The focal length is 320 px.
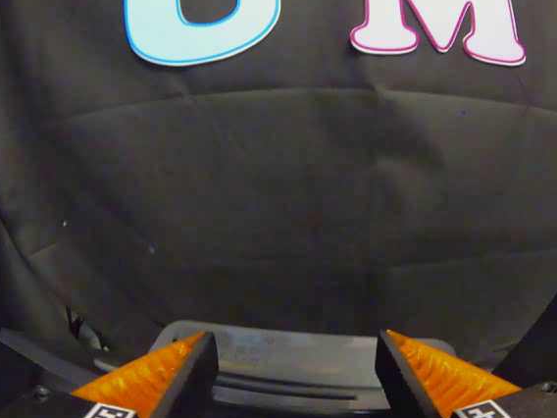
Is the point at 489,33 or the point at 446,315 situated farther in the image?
the point at 446,315

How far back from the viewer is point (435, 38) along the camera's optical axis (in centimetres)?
39.9

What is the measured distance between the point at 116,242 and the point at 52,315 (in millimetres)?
504

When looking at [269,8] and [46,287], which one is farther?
[46,287]

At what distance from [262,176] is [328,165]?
114mm

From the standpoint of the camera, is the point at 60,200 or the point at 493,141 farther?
the point at 60,200

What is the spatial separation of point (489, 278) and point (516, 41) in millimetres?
568

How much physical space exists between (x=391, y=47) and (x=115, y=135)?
1.687ft

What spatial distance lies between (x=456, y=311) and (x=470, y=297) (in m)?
0.06

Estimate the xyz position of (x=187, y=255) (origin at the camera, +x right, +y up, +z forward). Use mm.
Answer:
(-192, -111, 653)

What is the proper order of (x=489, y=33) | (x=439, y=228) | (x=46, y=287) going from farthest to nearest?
(x=46, y=287), (x=439, y=228), (x=489, y=33)

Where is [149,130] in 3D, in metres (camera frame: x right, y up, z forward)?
(-0.232, 0.162, 0.529)

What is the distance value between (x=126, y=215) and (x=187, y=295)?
25.6 cm

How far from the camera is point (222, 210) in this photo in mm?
592

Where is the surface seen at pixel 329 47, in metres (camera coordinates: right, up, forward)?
(0.074, 0.285, 0.431)

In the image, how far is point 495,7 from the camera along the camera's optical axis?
0.34 m

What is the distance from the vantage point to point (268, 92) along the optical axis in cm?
47.8

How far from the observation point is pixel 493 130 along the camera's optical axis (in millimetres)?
459

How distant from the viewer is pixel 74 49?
460 millimetres

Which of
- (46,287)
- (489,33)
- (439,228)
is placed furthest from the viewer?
(46,287)

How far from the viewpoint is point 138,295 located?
740mm

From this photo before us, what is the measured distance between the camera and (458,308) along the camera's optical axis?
25.17 inches

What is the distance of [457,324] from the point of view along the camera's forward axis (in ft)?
2.18
